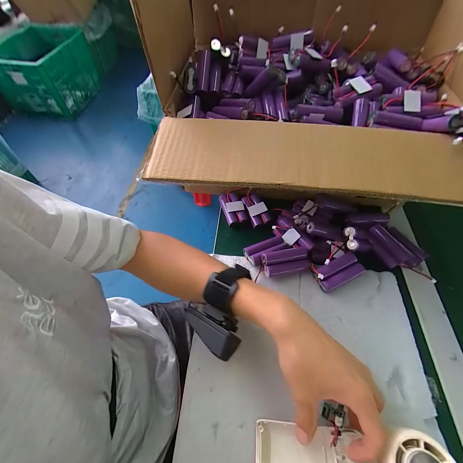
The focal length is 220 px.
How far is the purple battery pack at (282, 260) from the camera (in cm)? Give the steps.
Edges: (263, 265), (307, 258)
True size: about 6.5 cm
Apparent size = sqrt((307 - 263)^2 + (265 - 258)^2) = 45 px
Distance from the camera = focal length * true size / apparent size = 220 * 6.5 / 45 = 31.8 cm
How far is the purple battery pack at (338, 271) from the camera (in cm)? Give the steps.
Edges: (317, 281), (358, 260)
True size: about 6.6 cm
Apparent size = sqrt((358 - 317)^2 + (281 - 260)^2) = 46 px
Distance from the camera = focal length * true size / apparent size = 220 * 6.6 / 46 = 31.6 cm
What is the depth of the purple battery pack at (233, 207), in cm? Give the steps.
Edges: (228, 193), (241, 224)
True size: about 6.0 cm
Apparent size = sqrt((241 - 228)^2 + (224 - 193)^2) = 34 px
Distance from the camera = focal length * true size / apparent size = 220 * 6.0 / 34 = 38.8 cm
